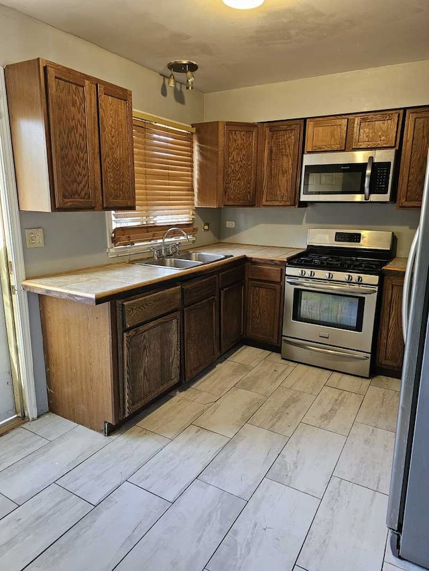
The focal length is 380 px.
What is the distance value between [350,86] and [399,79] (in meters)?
0.37

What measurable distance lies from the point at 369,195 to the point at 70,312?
8.15 ft

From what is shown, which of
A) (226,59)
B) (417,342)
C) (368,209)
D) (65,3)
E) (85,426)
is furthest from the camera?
(368,209)

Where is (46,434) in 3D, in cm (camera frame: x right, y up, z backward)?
(-103, -91, -230)

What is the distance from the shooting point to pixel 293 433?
2.34 metres

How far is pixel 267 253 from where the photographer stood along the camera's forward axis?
360 centimetres

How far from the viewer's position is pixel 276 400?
2.72m

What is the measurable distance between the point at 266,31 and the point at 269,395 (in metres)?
2.46

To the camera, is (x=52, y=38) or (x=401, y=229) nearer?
(x=52, y=38)

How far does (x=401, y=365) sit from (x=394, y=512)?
166cm

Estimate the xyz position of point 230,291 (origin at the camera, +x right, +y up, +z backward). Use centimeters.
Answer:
(14, -5, -332)

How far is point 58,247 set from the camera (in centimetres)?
248

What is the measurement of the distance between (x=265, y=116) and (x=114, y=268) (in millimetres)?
2134

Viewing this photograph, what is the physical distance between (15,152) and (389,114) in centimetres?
277

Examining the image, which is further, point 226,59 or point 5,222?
point 226,59

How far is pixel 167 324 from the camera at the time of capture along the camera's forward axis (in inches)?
101

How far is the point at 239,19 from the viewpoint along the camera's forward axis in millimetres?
2207

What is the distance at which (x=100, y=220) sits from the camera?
108 inches

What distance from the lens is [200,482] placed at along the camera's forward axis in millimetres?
1925

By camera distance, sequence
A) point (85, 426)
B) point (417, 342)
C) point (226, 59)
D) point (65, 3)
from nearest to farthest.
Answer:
point (417, 342)
point (65, 3)
point (85, 426)
point (226, 59)

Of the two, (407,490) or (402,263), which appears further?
(402,263)

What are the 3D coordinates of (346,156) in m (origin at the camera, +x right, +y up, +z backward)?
(1.13, 1.09, -3.20)

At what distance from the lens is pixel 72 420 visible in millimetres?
2439
